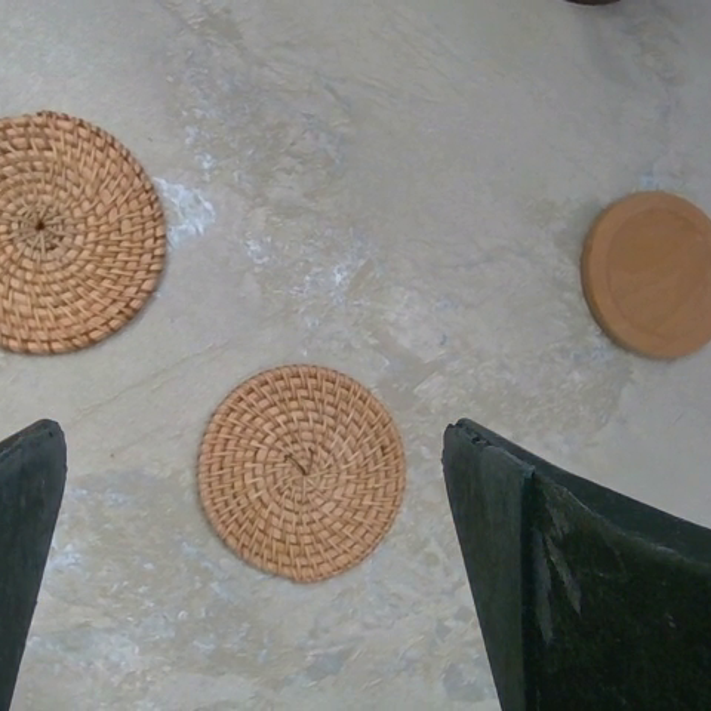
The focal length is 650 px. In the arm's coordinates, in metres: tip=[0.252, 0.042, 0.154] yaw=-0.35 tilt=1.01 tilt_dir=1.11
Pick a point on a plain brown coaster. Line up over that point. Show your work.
Plain brown coaster: pixel (656, 270)
Where the gripper would land: (201, 432)
Gap right in the picture: about 0.241 m
Gap up in the picture: about 0.085 m
Picture right, in the arm's axes = (cos(yaw), sin(yaw)) = (cos(-0.35), sin(-0.35)) = (0.939, -0.343)
Picture up, in the arm's axes = (-sin(yaw), cos(yaw)) = (0.343, 0.939)
Move = gap right * picture right + gap up * picture up = 0.241 * (0.939, -0.343) + 0.085 * (0.343, 0.939) = (0.255, -0.003) m
Target = tip + move = (0.252, 0.042) + (0.255, -0.003) = (0.507, 0.039) m
Distance to move = sqrt(0.255^2 + (-0.003)^2) = 0.255 m
Lined up already (within 0.02 m)? 0.255 >= 0.02, so no
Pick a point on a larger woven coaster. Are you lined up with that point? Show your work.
Larger woven coaster: pixel (302, 458)
Where the gripper would land: (201, 432)
Gap right in the picture: about 0.046 m
Gap up in the picture: about -0.012 m
Picture right, in the arm's axes = (cos(yaw), sin(yaw)) = (cos(-0.35), sin(-0.35)) = (0.939, -0.343)
Picture up, in the arm's axes = (-sin(yaw), cos(yaw)) = (0.343, 0.939)
Move = gap right * picture right + gap up * picture up = 0.046 * (0.939, -0.343) + (-0.012) * (0.343, 0.939) = (0.039, -0.027) m
Target = tip + move = (0.252, 0.042) + (0.039, -0.027) = (0.291, 0.015) m
Distance to move = sqrt(0.039^2 + (-0.027)^2) = 0.047 m
Lined up (within 0.02 m)? 0.047 >= 0.02, so no
